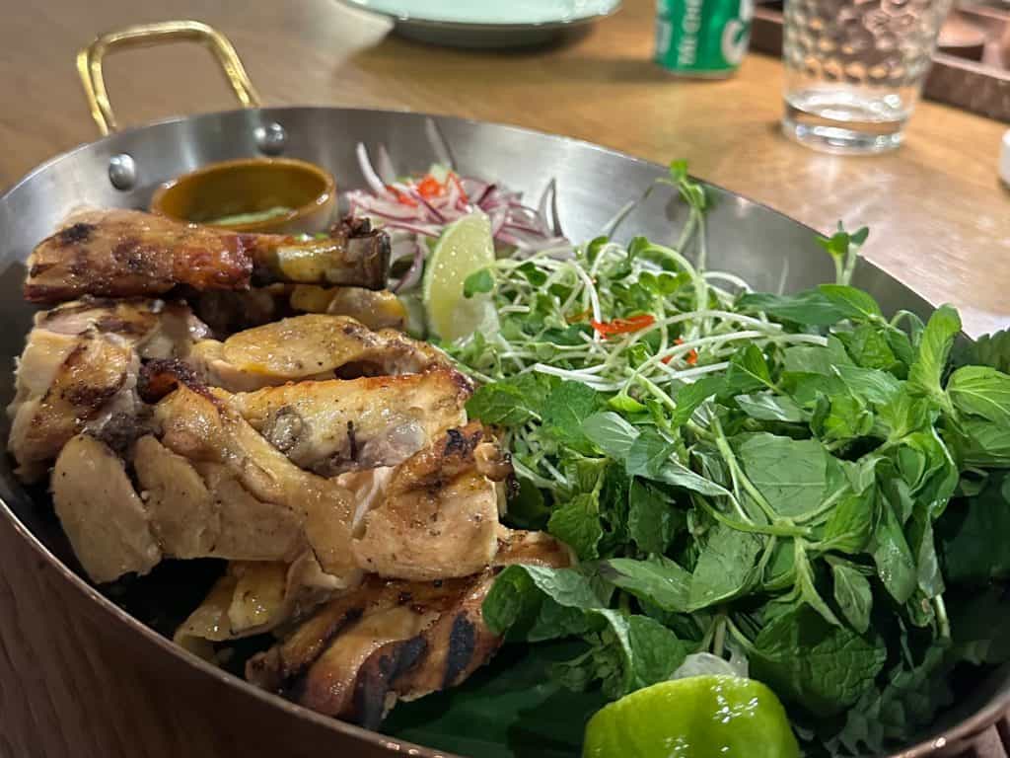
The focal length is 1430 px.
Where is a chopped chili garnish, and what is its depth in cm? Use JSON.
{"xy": [623, 325], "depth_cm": 44.7}
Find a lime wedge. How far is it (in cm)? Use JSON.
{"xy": [452, 276], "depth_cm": 47.8}
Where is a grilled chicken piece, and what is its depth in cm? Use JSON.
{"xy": [194, 258], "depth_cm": 42.3}
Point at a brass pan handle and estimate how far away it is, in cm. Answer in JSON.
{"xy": [150, 38], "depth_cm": 53.1}
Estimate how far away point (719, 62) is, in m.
0.697
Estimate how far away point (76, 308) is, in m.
0.414
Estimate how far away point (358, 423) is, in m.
0.385
